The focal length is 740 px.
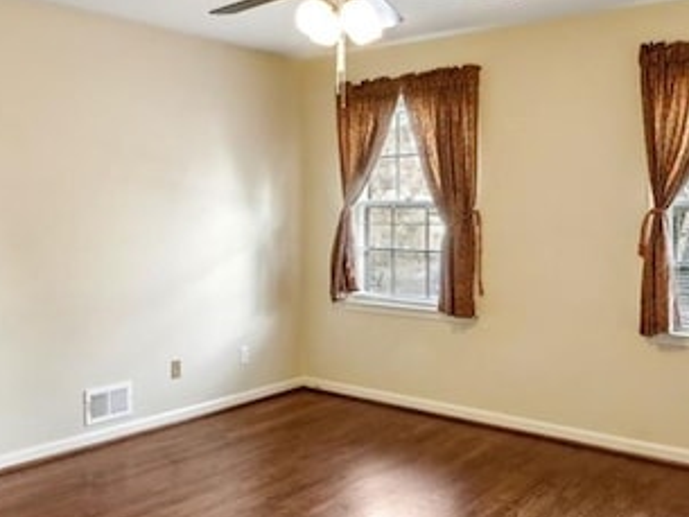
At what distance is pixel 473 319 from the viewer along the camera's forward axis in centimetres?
483

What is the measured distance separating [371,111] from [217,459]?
256 centimetres

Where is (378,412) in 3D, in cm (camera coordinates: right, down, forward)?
(24, 106, 516)

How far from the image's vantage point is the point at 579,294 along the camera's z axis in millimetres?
4383

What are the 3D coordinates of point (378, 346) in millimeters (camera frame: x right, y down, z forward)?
(246, 630, 5363)

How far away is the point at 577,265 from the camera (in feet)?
14.4

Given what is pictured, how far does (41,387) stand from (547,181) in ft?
10.4

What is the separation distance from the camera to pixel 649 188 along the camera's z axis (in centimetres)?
407

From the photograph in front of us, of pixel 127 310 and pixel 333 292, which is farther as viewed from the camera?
pixel 333 292

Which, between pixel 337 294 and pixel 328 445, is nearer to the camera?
pixel 328 445

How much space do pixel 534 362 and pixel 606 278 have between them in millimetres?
701

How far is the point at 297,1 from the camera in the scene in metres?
3.99

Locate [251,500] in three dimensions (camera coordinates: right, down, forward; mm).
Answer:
(-443, 1152, 3595)

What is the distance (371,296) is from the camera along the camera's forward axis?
5.44 metres

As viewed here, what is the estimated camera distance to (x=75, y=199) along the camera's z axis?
428cm

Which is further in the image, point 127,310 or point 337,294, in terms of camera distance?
point 337,294

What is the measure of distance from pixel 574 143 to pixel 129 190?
272 centimetres

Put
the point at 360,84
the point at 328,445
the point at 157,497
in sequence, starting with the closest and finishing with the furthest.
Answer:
1. the point at 157,497
2. the point at 328,445
3. the point at 360,84

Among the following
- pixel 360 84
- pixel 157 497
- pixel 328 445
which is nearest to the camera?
pixel 157 497

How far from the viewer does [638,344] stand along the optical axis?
419cm

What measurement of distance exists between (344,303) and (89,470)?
2.20 meters

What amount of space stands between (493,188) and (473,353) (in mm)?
1089

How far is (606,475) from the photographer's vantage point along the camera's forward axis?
393cm
